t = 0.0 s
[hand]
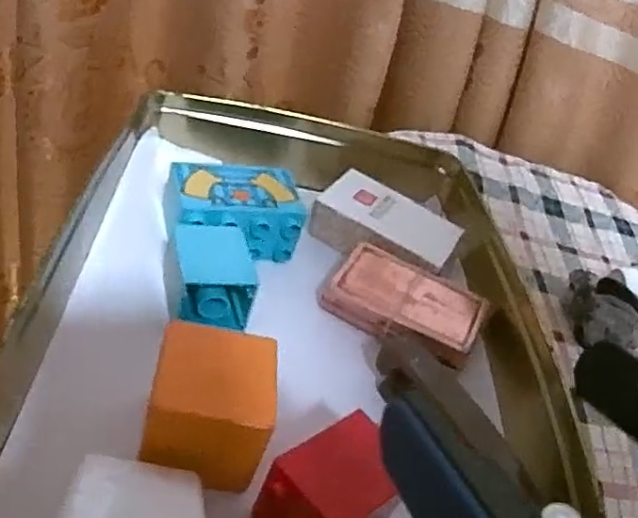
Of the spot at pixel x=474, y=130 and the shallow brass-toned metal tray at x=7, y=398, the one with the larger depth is the spot at pixel x=474, y=130.
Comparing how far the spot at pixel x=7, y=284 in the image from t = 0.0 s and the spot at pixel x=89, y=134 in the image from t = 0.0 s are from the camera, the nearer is the spot at pixel x=89, y=134 in the image from t = 0.0 s.
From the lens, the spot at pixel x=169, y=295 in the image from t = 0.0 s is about 238 millimeters away.
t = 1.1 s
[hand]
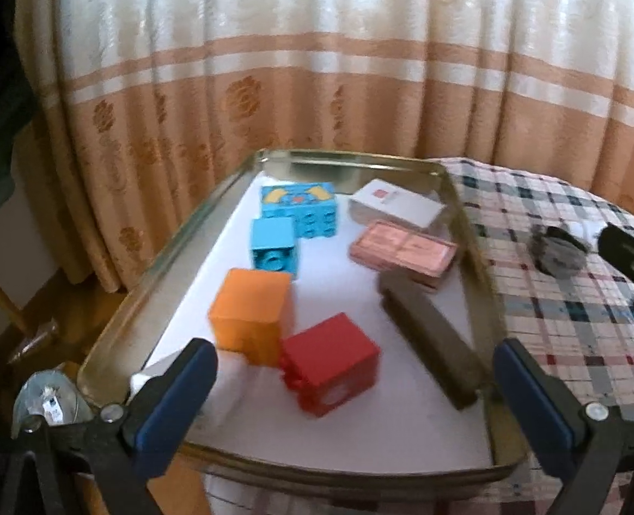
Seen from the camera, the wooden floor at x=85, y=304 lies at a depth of 998 millimeters.
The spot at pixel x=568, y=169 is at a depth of 416 millimeters.
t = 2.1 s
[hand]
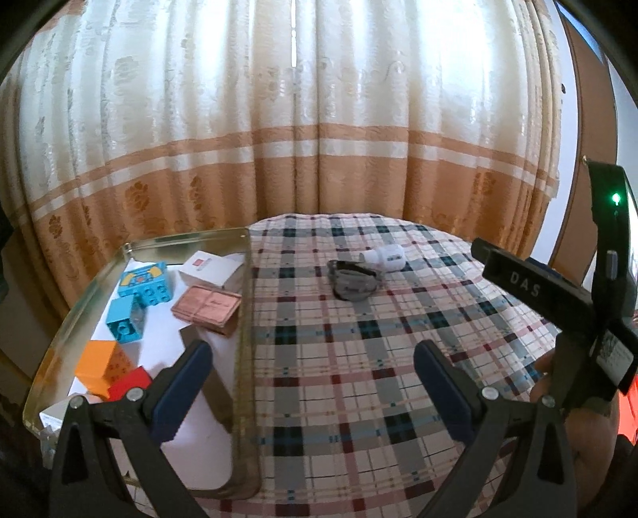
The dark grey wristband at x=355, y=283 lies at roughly 262 millimeters from the camera.
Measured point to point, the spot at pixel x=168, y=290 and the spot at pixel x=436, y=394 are 269 millimeters apart.
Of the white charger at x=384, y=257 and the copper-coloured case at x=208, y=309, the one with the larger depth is the white charger.
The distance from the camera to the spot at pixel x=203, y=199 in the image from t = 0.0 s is 260 millimeters.
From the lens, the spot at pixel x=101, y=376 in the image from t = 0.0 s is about 201 millimeters away.
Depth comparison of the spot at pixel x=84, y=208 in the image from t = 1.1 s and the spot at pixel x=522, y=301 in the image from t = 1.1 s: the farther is the spot at pixel x=84, y=208 in the image from t = 1.1 s.
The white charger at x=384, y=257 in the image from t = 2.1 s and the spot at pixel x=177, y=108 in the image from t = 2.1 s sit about 470 millimeters from each other.
